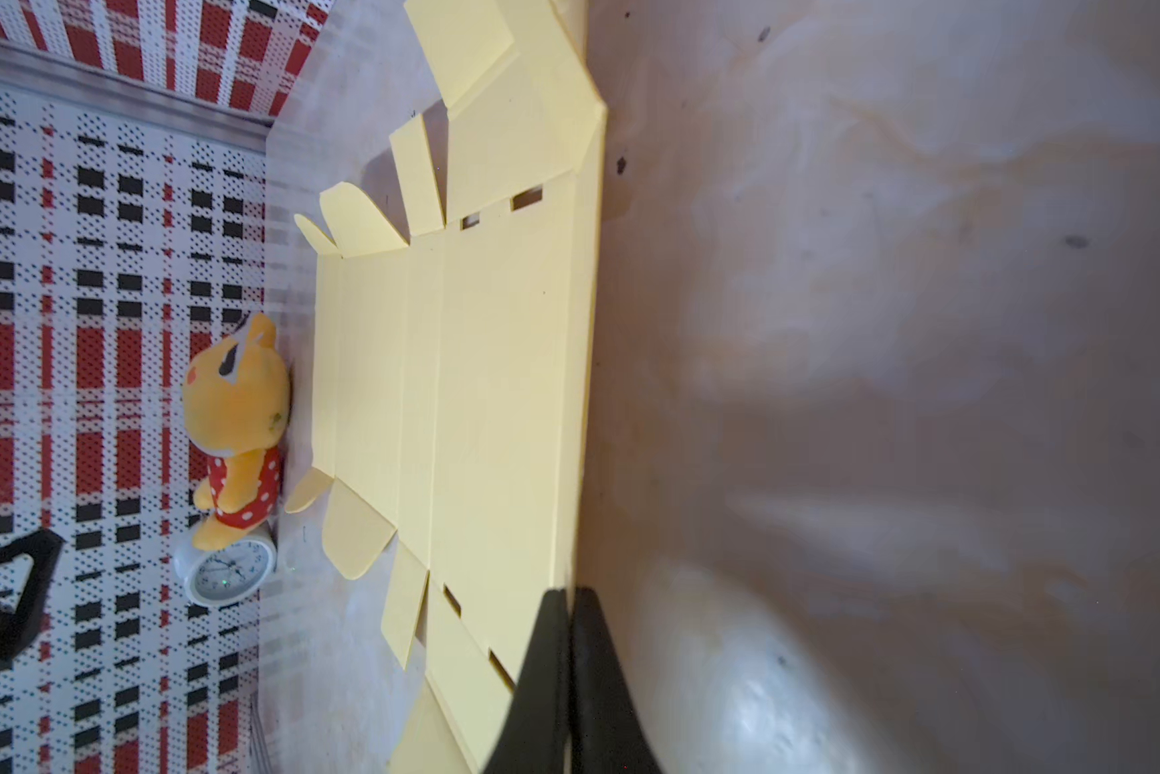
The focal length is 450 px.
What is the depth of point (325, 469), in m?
0.341
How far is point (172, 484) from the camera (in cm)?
58.9
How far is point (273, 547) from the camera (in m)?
0.502
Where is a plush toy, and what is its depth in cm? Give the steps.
Position in the image: (237, 376)
Opposite edges: (231, 333), (246, 532)
Span in pixels = √((246 - 231)² + (532 - 333)²) = 200 px
Physical span ≈ 18.5 cm
Distance from the camera = focal length × physical span / span in pixels = 450 × 18.5 / 200 = 41.6 cm
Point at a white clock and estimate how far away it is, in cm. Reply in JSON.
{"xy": [219, 577], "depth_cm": 48.0}
